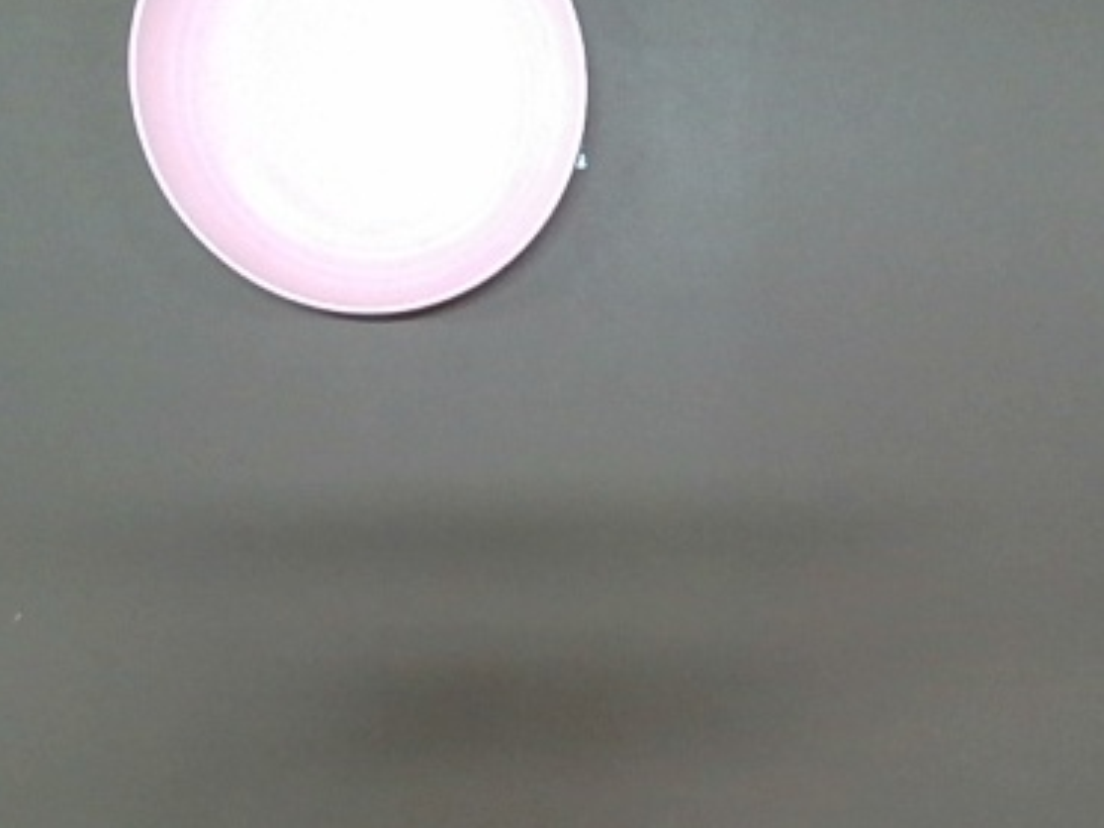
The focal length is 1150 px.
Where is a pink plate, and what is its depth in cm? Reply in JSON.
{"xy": [360, 72], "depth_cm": 51.2}
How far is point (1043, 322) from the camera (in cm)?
55.9
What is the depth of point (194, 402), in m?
0.544
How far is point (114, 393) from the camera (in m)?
0.541
